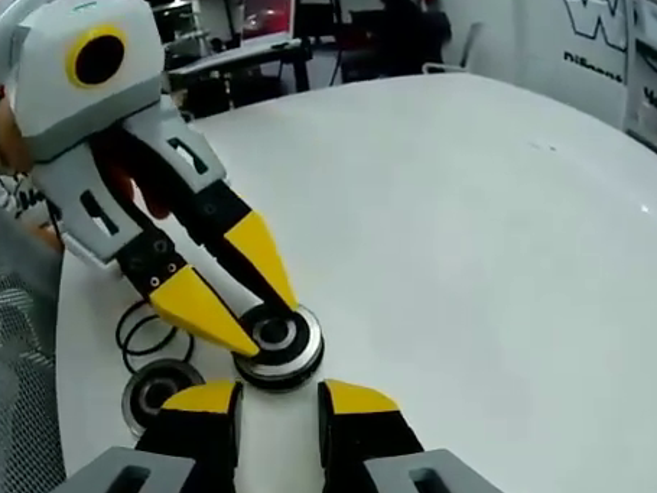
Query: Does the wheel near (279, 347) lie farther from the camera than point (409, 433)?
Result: Yes
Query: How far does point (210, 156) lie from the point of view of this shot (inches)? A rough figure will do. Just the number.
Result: 5
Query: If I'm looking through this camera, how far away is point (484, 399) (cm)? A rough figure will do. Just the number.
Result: 12
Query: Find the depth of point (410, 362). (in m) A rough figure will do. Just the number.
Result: 0.14
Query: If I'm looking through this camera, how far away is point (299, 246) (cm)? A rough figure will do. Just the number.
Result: 20
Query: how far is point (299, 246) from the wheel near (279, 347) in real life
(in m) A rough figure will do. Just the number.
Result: 0.09
